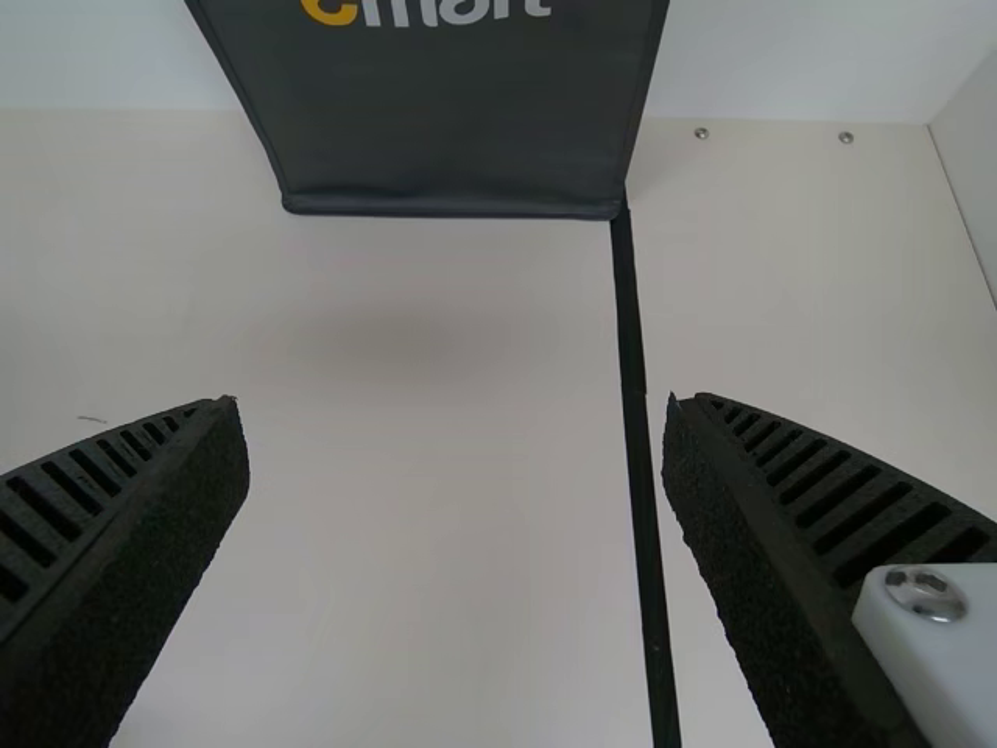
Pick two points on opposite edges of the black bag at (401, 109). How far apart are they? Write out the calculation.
Physical size ≈ 28.5 cm
Opposite edges: (246, 109), (641, 109)
Size in pixels = 641 - 246 = 395 px
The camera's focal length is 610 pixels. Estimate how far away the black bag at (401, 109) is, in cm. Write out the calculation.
Depth = focal length * physical size / size in pixels = 610 * 28.5 / 395 = 44.0 cm
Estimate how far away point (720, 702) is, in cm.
38.1
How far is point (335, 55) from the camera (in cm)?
39.2
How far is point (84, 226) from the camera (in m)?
0.527
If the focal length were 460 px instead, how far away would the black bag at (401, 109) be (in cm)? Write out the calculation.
Depth = focal length * physical size / size in pixels = 460 * 28.5 / 395 = 33.2 cm
